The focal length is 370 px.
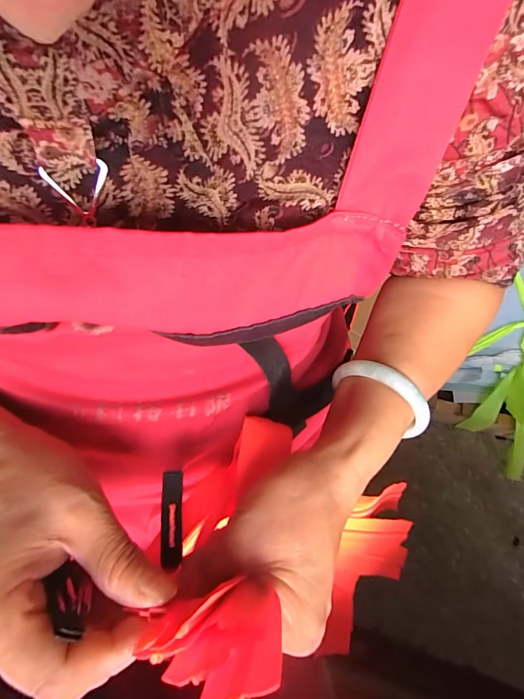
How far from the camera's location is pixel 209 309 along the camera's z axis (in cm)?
15.8

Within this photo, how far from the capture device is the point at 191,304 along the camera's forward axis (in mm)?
152

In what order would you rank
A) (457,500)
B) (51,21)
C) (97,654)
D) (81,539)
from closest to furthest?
(51,21), (97,654), (81,539), (457,500)

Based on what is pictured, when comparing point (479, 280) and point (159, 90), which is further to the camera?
point (479, 280)

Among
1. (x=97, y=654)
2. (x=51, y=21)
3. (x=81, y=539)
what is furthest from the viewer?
(x=81, y=539)

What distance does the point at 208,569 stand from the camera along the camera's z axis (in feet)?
0.612

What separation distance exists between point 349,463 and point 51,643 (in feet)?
0.505

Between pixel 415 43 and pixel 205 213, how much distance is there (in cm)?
9.5

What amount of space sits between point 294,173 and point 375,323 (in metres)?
0.167

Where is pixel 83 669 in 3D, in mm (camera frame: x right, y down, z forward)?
(-69, 124, 145)

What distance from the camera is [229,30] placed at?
125mm

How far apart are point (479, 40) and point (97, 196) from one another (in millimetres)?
150

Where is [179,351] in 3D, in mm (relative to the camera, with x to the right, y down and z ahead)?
(-49, 1, 222)

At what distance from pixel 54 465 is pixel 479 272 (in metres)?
0.294

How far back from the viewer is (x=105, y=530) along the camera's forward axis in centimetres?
17.8

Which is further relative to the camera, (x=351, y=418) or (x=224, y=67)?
(x=351, y=418)

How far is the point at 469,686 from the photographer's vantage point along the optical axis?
2.580ft

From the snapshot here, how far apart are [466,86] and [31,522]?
9.76 inches

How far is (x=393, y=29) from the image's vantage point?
12.4 cm

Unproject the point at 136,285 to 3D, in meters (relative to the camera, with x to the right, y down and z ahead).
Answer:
(-0.047, -0.024, 0.138)

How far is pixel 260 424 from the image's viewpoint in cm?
25.4

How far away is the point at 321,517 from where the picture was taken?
188 millimetres

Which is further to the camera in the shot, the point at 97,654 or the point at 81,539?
the point at 81,539
